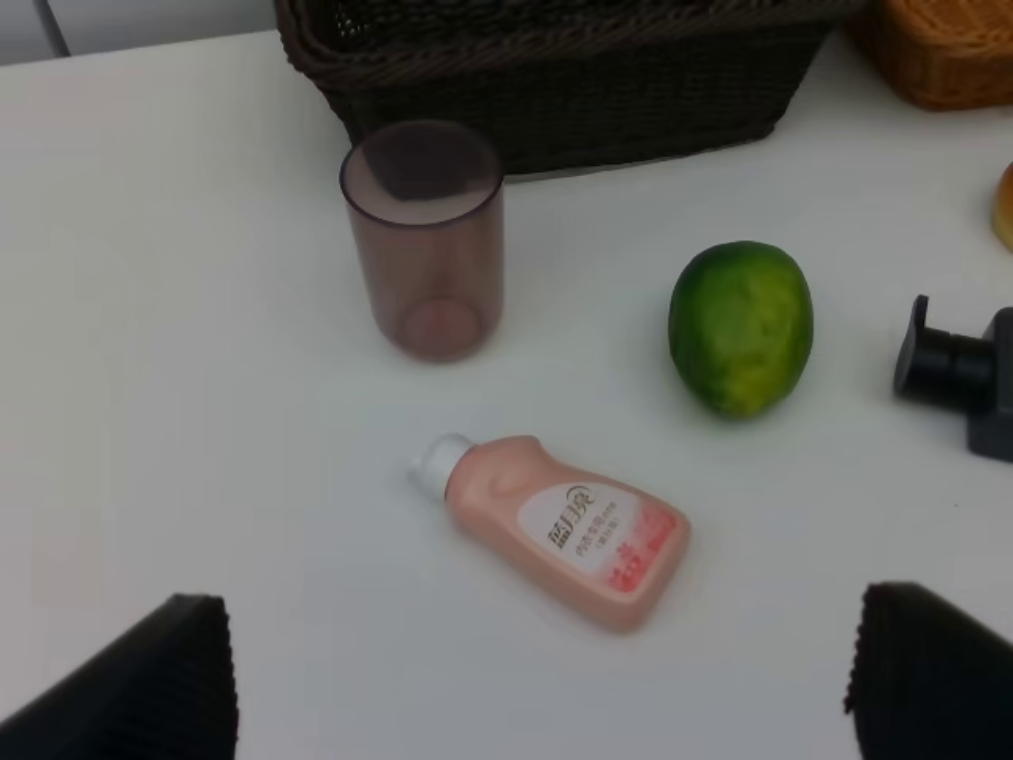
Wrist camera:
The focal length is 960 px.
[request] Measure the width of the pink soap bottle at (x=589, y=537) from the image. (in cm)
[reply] 4.6
